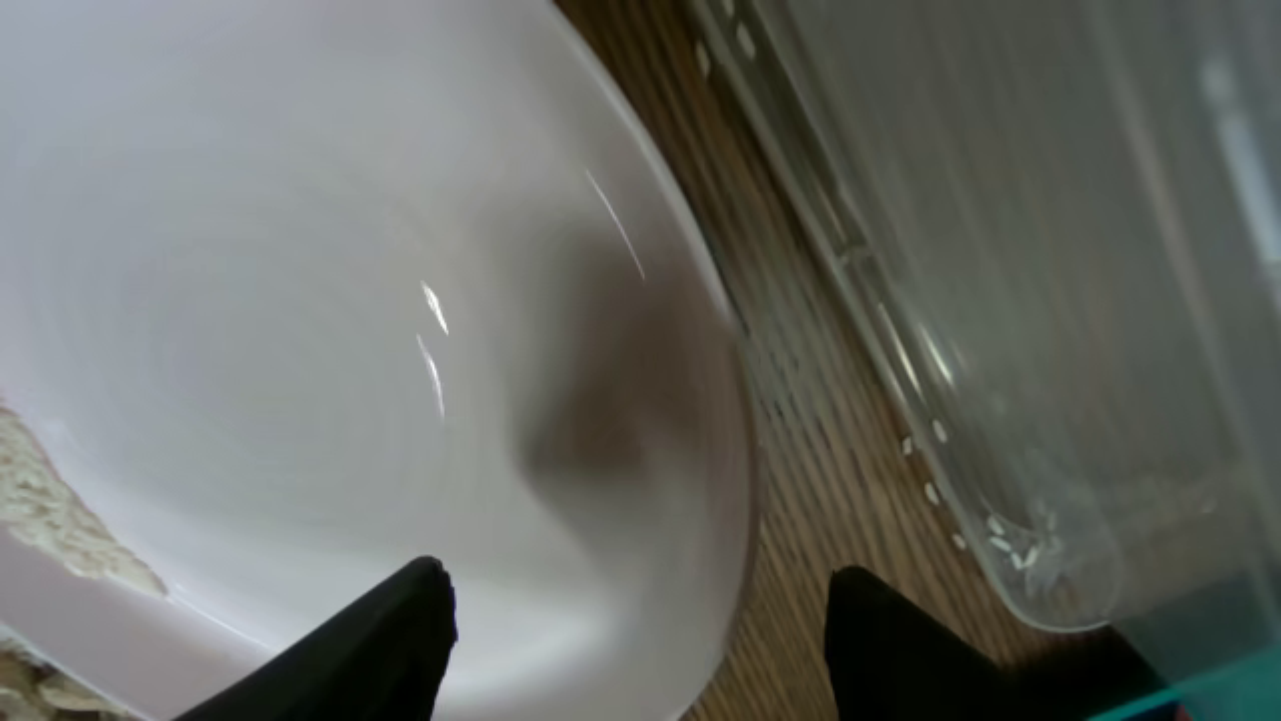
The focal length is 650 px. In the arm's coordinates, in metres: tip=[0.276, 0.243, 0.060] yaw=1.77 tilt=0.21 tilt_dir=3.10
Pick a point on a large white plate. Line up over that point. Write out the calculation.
Large white plate: pixel (367, 357)
Going straight down, the gripper lands at: (624, 436)
Offset right in the picture ~ -0.060 m
Offset up in the picture ~ 0.019 m
Picture right, in the arm's axes = (cos(yaw), sin(yaw)) = (cos(1.77), sin(1.77)) = (-0.198, 0.980)
Picture up, in the arm's axes = (-sin(yaw), cos(yaw)) = (-0.980, -0.198)
Move = offset right * picture right + offset up * picture up = -0.060 * (-0.198, 0.980) + 0.019 * (-0.980, -0.198) = (-0.007, -0.063) m
Target = tip + move = (0.276, 0.243) + (-0.007, -0.063) = (0.269, 0.180) m
Length of the move = sqrt((-0.007)**2 + (-0.063)**2) = 0.063 m
Lined up to begin with (within 0.02 m)? 0.063 >= 0.02, so no
